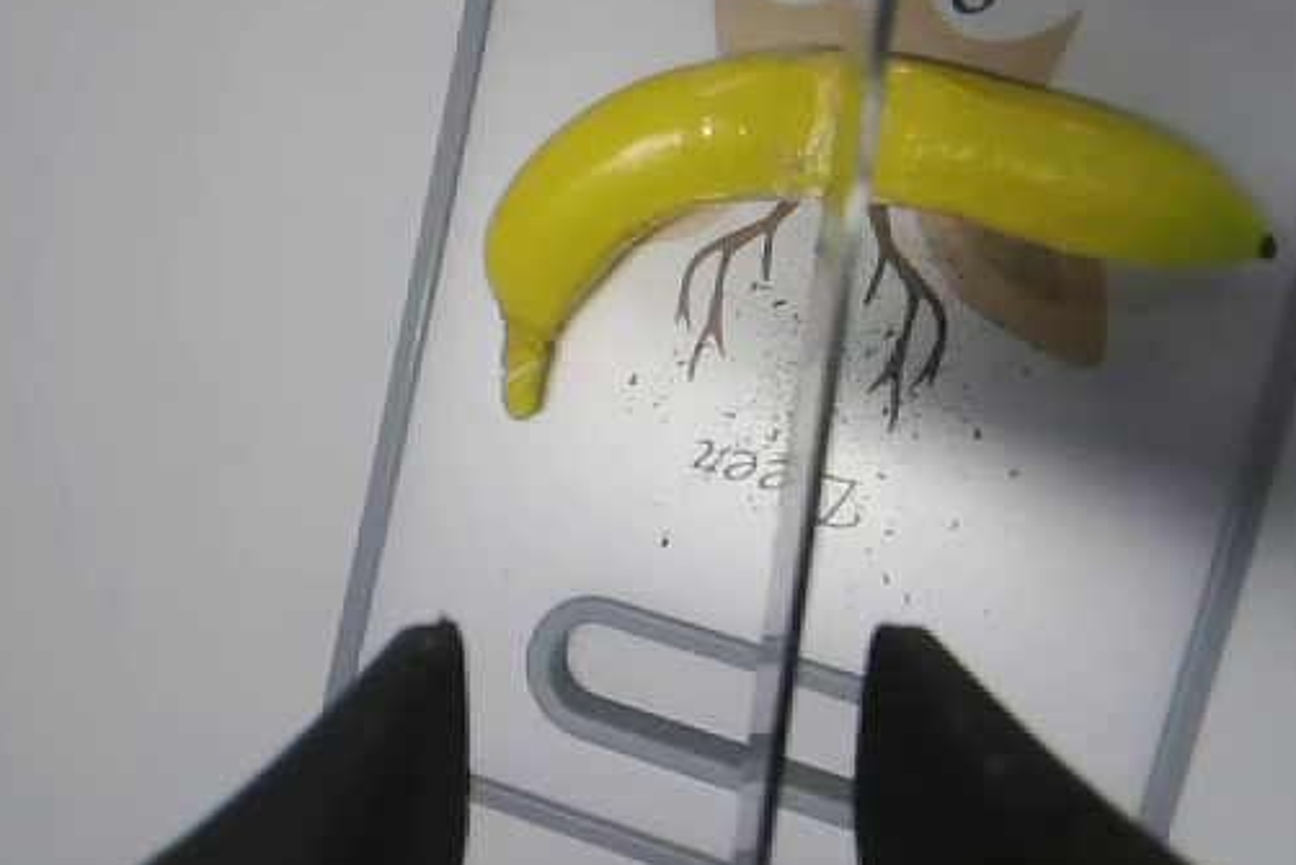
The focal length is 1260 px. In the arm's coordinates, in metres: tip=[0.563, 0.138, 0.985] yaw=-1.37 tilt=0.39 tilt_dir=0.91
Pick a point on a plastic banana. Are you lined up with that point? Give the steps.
Plastic banana: pixel (1049, 166)
Where the gripper would land: (866, 456)
Offset right in the image ~ 0.042 m
Offset up in the image ~ 0.070 m
Image right, in the arm's axes = (cos(yaw), sin(yaw)) = (cos(-1.37), sin(-1.37)) = (0.199, -0.980)
Image up, in the arm's axes = (-sin(yaw), cos(yaw)) = (0.980, 0.199)
Move = offset right * image right + offset up * image up = 0.042 * (0.199, -0.980) + 0.070 * (0.980, 0.199) = (0.077, -0.027) m
Goal = tip + move = (0.563, 0.138) + (0.077, -0.027) = (0.640, 0.111) m
Distance to move = sqrt(0.077**2 + (-0.027)**2) = 0.082 m
Lined up (within 0.02 m)? 0.082 >= 0.02, so no
